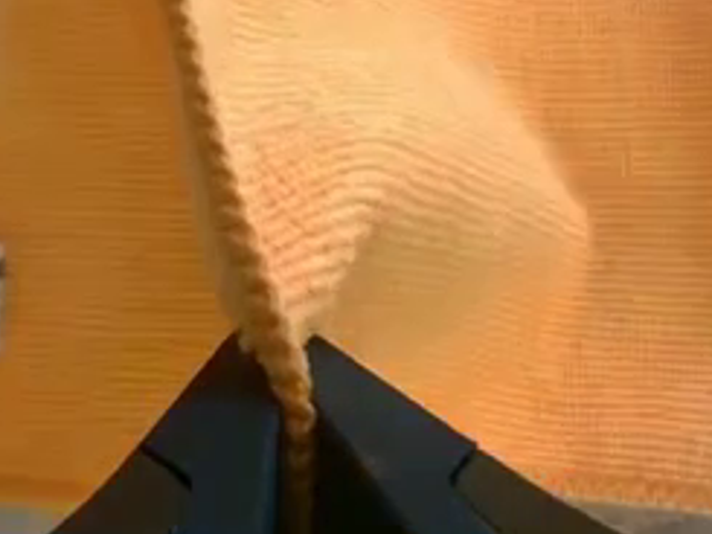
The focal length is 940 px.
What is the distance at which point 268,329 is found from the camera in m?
0.09

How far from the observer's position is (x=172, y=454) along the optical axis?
2.86 inches

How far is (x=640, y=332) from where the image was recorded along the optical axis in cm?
18.1

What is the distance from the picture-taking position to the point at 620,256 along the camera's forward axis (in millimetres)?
182

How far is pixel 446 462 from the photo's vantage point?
0.08 m

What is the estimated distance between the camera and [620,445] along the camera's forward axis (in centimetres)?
17.7

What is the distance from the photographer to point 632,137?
0.19m

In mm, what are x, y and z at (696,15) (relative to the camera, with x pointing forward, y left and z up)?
(191, -64, 49)

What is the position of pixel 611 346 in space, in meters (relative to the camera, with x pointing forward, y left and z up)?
(0.179, -0.045, -0.014)

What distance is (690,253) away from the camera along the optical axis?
18.4 centimetres

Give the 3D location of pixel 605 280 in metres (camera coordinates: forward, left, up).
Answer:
(0.181, -0.044, -0.002)

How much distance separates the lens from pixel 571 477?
0.17 m
